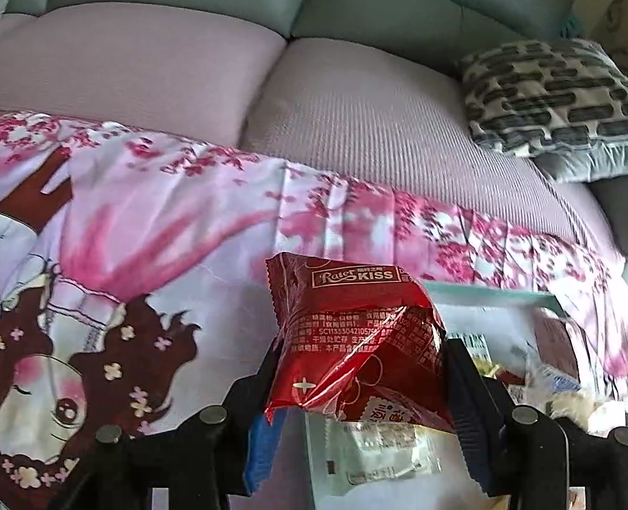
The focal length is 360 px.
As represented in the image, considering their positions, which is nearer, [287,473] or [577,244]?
[287,473]

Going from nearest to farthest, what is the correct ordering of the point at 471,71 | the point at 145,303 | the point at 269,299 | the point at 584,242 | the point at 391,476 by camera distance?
the point at 391,476 → the point at 145,303 → the point at 269,299 → the point at 584,242 → the point at 471,71

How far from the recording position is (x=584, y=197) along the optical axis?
577 millimetres

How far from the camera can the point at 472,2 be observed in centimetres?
74.8

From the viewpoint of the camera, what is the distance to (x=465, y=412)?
81 mm

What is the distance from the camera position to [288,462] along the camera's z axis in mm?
209

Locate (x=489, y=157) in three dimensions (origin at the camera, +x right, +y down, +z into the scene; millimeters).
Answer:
(285, -163, 528)

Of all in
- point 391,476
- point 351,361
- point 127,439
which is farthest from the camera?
point 391,476

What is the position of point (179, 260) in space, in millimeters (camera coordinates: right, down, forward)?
(-111, 4, 284)

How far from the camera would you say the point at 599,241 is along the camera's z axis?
1.770ft

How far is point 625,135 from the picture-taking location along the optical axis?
1.397 ft

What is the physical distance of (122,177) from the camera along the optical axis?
0.314 m

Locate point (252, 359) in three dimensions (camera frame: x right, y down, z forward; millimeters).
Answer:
(-46, 74, 249)

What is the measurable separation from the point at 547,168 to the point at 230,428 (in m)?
0.681

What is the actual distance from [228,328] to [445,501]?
206 mm

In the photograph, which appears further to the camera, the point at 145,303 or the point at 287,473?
the point at 145,303

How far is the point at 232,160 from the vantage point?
371mm

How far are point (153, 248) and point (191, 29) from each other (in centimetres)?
57.1

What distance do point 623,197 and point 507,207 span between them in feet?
1.246

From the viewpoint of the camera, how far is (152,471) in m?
0.068

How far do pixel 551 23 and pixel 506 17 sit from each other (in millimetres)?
196

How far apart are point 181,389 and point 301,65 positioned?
0.611 meters

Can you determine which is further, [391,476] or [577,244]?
[577,244]
